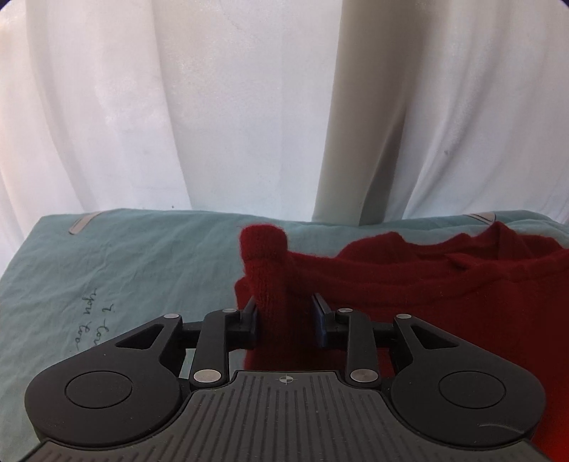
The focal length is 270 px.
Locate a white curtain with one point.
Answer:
[249,107]

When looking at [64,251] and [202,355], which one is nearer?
[202,355]

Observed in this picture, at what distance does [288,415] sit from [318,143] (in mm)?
293

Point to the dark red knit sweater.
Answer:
[445, 284]

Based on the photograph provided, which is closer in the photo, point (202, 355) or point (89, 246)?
point (202, 355)

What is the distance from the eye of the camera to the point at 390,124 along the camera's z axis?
10.50 inches

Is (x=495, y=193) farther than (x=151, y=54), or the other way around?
(x=495, y=193)

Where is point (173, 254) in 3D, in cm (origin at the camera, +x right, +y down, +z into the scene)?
(-12.0, 2.4, 27.1)

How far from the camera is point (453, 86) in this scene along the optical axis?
0.731 feet

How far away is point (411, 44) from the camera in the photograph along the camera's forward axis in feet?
0.638

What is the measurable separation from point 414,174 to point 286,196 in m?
0.177

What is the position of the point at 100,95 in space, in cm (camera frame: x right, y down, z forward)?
(-21.8, -16.2, 22.7)

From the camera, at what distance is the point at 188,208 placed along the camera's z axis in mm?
367

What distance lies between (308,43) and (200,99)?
0.435 feet

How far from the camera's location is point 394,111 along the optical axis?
9.99 inches

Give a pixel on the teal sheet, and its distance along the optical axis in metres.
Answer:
(125, 270), 0.255 metres

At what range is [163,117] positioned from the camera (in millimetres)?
268

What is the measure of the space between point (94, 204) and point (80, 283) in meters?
0.161

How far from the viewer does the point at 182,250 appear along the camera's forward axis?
0.275m

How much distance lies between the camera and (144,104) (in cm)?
25.1
